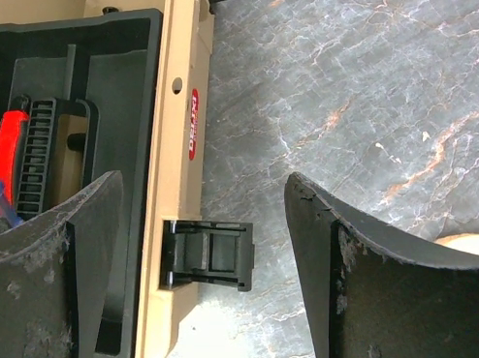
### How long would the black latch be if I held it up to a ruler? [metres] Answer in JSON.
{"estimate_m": 0.068}

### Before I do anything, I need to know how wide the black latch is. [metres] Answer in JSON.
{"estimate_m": 0.049}

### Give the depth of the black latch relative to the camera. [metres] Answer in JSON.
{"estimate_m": 0.310}

